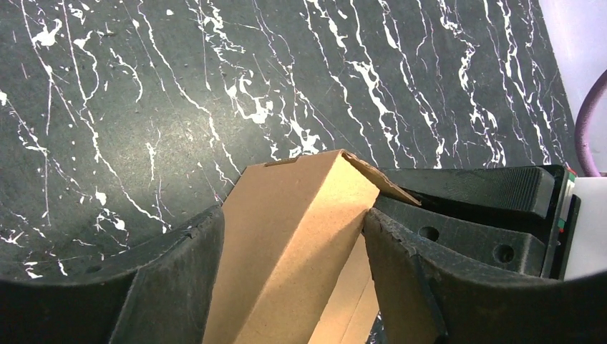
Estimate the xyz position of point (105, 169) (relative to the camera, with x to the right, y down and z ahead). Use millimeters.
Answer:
(-132, -4, 211)

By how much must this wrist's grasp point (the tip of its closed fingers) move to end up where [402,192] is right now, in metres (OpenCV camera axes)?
(0.057, -0.009, 0.013)

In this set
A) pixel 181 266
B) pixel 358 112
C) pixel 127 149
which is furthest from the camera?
pixel 358 112

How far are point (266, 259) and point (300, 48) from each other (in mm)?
219

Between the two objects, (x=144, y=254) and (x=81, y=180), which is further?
(x=81, y=180)

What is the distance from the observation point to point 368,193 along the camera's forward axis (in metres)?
0.147

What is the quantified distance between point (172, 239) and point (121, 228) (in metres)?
0.142

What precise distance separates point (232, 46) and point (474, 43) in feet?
1.095

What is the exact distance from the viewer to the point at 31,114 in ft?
0.636

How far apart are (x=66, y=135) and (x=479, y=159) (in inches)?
17.22

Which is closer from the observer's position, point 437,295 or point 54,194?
point 437,295

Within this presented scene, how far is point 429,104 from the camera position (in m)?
0.361

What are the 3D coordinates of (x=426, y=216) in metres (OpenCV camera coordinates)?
(0.066, 0.021, 0.158)

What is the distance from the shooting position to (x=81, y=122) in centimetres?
20.6

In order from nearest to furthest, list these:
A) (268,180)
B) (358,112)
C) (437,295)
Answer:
(437,295), (268,180), (358,112)

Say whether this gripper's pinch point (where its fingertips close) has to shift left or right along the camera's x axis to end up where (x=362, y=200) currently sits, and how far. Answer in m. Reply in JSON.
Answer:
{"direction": "right", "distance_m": 0.032}

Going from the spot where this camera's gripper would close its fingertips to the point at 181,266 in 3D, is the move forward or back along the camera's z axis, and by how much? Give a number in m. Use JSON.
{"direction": "back", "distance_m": 0.054}

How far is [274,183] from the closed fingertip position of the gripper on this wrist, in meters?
0.033

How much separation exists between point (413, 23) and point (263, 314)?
36.3cm

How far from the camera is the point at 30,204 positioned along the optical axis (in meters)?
0.191

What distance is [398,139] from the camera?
335mm

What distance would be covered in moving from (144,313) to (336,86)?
0.269m

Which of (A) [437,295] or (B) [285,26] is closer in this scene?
(A) [437,295]

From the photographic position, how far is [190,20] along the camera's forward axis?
0.793 ft

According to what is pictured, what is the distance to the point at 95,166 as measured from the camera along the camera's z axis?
20.8 cm

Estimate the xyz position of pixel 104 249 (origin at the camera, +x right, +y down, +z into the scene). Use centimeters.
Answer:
(-13.1, 5.0, 20.8)

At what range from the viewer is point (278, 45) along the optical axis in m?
0.276
